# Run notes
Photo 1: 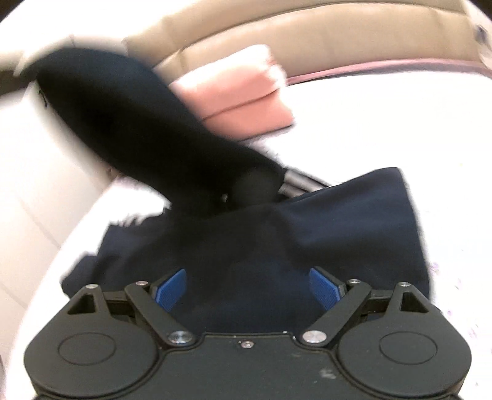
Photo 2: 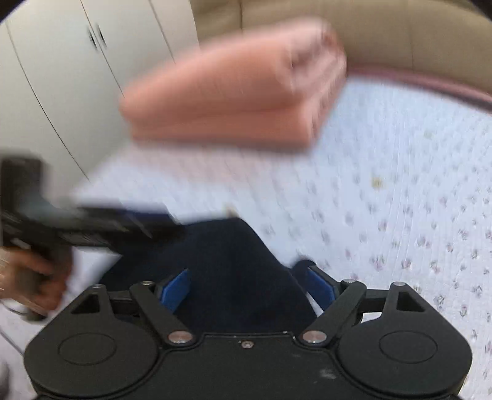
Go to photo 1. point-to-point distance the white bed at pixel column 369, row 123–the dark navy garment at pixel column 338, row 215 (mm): 319
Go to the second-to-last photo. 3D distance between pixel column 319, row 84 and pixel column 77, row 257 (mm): 971
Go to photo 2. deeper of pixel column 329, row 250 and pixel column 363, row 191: pixel column 363, row 191
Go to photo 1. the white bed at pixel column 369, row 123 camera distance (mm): 414
